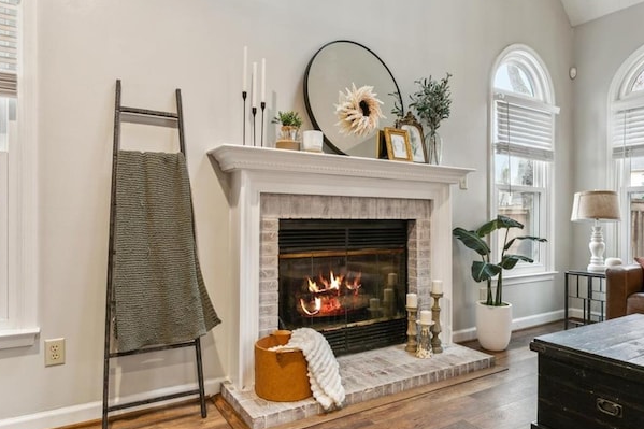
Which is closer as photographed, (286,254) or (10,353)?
(10,353)

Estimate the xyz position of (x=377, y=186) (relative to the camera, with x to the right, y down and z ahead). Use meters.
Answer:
(0.37, -0.19, 2.87)

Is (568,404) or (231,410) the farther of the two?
(231,410)

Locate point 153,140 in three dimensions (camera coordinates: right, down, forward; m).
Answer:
(-0.91, -0.40, 2.34)

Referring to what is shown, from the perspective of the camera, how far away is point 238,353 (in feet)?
7.82

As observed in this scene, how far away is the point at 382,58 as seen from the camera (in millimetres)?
3143

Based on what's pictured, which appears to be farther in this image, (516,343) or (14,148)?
(516,343)

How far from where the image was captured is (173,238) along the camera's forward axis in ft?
7.31

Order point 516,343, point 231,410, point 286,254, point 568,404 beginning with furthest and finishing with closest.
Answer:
point 516,343
point 286,254
point 231,410
point 568,404

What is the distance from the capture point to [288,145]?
2.50m

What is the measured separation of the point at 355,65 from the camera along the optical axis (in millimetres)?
2967

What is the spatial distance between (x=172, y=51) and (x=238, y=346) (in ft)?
5.46

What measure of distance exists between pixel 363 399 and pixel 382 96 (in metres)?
2.01

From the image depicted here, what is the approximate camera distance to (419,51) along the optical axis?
10.9 ft

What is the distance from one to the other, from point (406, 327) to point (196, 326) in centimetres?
162

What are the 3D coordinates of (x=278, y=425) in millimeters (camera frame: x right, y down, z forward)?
(-208, 1020, 2080)

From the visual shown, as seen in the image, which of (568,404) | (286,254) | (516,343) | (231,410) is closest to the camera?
(568,404)

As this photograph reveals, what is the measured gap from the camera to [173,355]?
7.77 ft

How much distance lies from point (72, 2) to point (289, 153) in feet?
4.22

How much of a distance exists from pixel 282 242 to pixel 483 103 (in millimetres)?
2218

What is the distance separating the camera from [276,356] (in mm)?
2210

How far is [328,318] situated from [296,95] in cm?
148

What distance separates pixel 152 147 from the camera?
234cm
